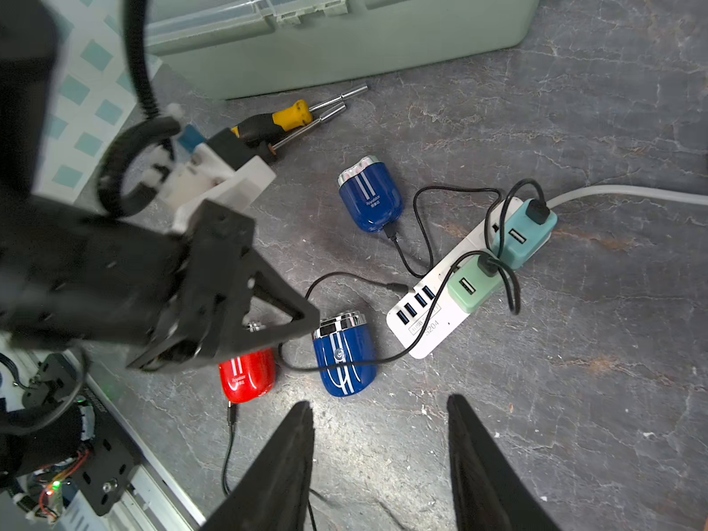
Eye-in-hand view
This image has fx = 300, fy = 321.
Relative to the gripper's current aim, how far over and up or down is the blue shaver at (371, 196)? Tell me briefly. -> Approximately 0.9 cm to the left and 0.5 cm up.
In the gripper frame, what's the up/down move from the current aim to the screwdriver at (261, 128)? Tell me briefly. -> Roughly 5.8 cm up.
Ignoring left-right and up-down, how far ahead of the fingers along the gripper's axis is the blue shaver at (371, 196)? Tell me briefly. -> The blue shaver at (371, 196): 23.2 cm.
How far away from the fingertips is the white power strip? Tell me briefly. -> 17.6 cm, roughly.
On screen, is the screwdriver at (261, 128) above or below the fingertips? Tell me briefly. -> The screwdriver at (261, 128) appears above the fingertips in the frame.
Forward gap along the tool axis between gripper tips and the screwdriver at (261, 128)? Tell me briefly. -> Looks like 32.0 cm.
